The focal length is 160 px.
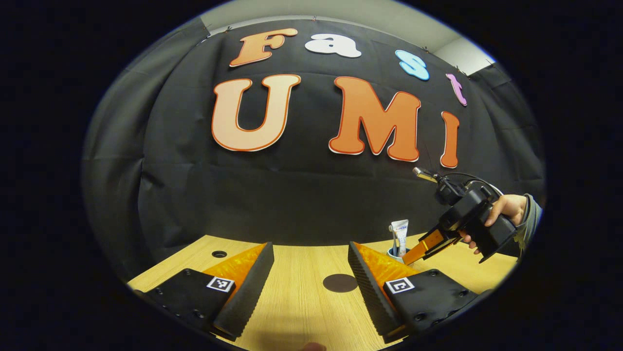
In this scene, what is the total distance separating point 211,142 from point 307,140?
0.335 meters

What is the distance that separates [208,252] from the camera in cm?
40.7

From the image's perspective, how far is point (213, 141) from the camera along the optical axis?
1.468 ft

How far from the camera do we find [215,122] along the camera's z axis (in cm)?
42.9

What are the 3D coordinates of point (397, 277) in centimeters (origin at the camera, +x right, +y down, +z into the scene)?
(5.6, 7.2, 7.0)

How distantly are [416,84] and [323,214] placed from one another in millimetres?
739

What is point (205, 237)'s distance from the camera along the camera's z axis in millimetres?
504

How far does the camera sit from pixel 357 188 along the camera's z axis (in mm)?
518

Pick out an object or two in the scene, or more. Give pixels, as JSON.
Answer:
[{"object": "thin white toothbrush", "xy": [394, 236]}]

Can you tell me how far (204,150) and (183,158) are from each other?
10.7 cm

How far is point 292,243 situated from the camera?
55.4 cm

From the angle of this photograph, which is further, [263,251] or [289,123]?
[289,123]

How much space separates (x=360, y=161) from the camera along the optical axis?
19.47 inches

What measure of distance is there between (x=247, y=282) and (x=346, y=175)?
0.466 m

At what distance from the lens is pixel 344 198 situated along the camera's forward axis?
0.521 meters

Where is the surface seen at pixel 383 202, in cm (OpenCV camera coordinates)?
(27.4, 10.2, 54.3)

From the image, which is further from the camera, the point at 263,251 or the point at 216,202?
the point at 216,202

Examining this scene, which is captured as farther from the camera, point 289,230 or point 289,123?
point 289,230
